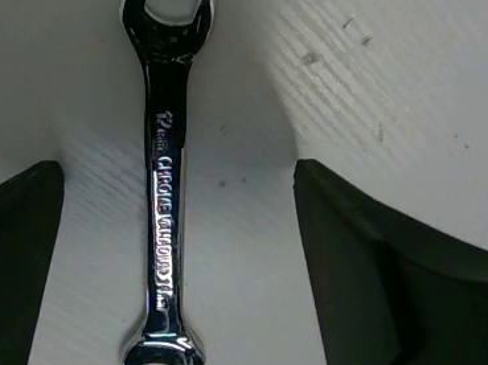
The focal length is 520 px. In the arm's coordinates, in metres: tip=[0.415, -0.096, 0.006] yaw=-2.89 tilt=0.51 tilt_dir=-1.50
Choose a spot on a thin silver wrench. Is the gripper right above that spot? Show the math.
Thin silver wrench: at (164, 199)
Going straight down, the gripper lands at: (176, 169)
Offset right in the picture ≈ -0.003 m
Offset up in the picture ≈ -0.005 m
Picture right, in the arm's axes = (cos(yaw), sin(yaw)) = (cos(-2.89), sin(-2.89)) = (-0.969, -0.249)
Picture up, in the arm's axes = (-sin(yaw), cos(yaw)) = (0.249, -0.969)
Move = offset right * picture right + offset up * picture up = -0.003 * (-0.969, -0.249) + (-0.005) * (0.249, -0.969) = (0.002, 0.006) m
Target = tip + move = (0.415, -0.096) + (0.002, 0.006) = (0.417, -0.090) m
Distance to move = sqrt(0.002^2 + 0.006^2) = 0.006 m
Lined up (within 0.02 m)? 0.006 < 0.02, so yes
